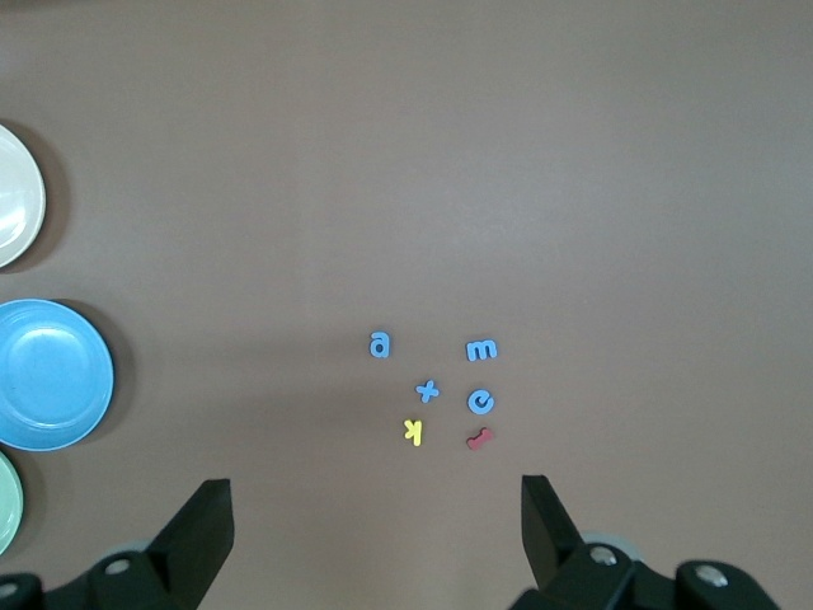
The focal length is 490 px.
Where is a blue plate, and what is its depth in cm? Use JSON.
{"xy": [55, 356], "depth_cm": 64.3}
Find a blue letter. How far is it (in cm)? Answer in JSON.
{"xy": [379, 346], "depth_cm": 63.9}
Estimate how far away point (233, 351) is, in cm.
64.5
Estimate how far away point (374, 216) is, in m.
0.627
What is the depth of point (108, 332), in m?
0.645
